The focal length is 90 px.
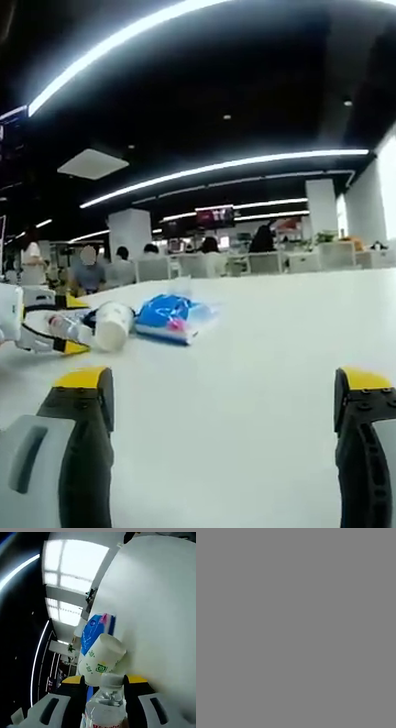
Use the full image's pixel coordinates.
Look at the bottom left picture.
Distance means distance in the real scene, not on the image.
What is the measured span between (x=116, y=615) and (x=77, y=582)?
9.352 ft

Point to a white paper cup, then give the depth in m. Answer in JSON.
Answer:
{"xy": [99, 660], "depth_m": 0.133}

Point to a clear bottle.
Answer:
(104,711)

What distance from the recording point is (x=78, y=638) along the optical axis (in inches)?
126.92

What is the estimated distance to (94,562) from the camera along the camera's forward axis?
5.884 feet

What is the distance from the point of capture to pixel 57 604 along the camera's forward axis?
387.0cm

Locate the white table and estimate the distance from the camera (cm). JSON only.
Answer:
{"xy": [173, 625], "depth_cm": 7.2}

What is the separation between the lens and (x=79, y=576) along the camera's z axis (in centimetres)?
231.4

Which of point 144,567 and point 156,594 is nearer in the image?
point 156,594

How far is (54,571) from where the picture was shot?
2144 millimetres

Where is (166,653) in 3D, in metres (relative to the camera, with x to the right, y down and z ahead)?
(0.076, 0.025, 0.071)

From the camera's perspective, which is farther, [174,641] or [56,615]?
[56,615]

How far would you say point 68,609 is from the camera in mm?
4105

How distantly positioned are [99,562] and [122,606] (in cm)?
229.2

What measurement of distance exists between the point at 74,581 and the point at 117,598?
9.267 ft

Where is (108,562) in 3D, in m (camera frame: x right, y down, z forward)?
(0.215, -1.695, 1.664)

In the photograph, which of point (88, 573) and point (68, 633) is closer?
point (88, 573)

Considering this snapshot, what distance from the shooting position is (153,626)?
104 millimetres

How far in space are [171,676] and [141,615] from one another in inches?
4.42

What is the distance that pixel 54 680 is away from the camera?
9.450ft

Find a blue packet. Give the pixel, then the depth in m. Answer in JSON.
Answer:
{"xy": [93, 632], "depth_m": 0.233}
